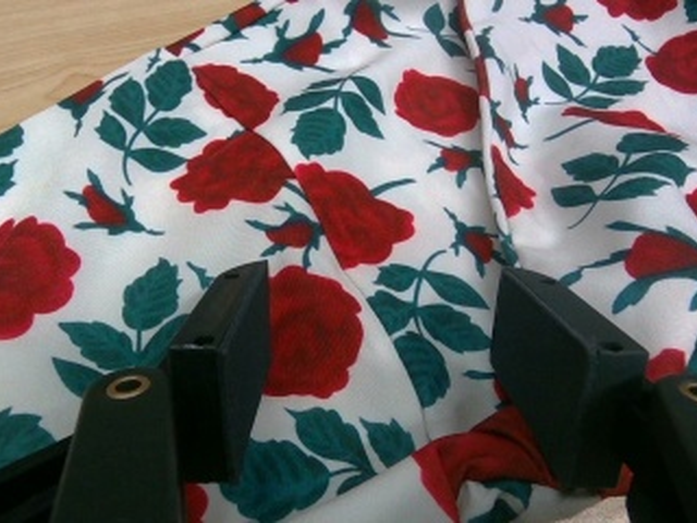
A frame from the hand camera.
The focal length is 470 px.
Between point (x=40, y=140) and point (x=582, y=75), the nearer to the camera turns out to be point (x=40, y=140).
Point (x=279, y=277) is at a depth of 111 mm.
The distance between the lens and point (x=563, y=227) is 123 mm.
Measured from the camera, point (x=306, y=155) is 130 mm away.
